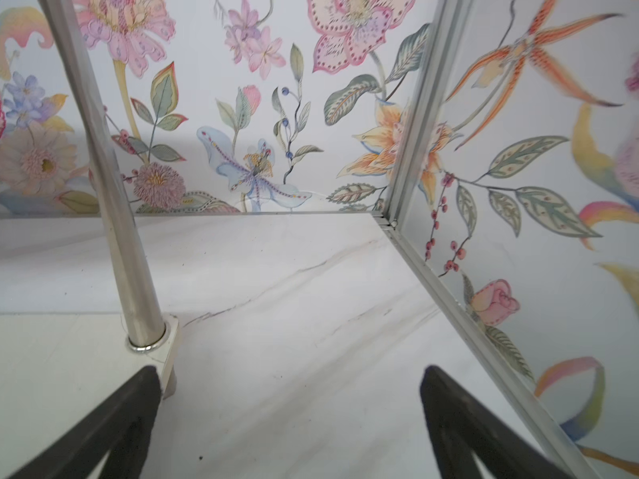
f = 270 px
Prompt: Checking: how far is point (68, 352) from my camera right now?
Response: approximately 17.7 centimetres

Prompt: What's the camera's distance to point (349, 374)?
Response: approximately 27.3 centimetres

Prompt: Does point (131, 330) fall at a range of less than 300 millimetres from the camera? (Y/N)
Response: Y

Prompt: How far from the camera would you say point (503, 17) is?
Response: approximately 36.1 centimetres

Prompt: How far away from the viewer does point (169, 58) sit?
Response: approximately 37.9 centimetres

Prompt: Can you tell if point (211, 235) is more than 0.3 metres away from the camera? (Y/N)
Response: Y

